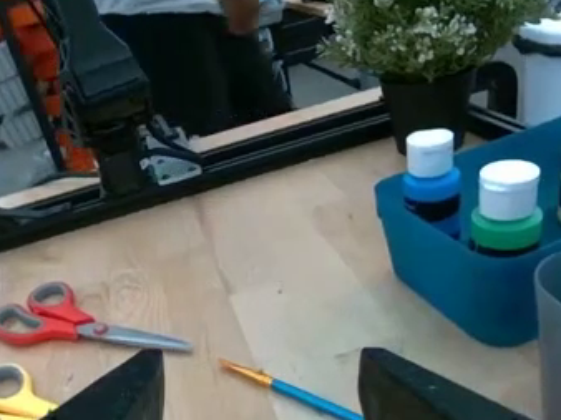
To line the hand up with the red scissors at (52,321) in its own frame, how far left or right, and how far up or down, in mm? 136 mm to the left, 126 mm down
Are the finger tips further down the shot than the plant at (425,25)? yes
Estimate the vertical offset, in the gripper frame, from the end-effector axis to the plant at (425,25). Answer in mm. 94 mm up
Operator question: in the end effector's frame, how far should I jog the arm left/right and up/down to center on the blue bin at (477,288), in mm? 133 mm to the right, 50 mm down
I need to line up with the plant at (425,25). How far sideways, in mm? 160 mm to the right
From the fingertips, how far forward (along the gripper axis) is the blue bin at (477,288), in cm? approximately 17.3 cm
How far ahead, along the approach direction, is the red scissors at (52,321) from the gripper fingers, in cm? approximately 29.2 cm
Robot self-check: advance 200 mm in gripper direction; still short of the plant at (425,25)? yes
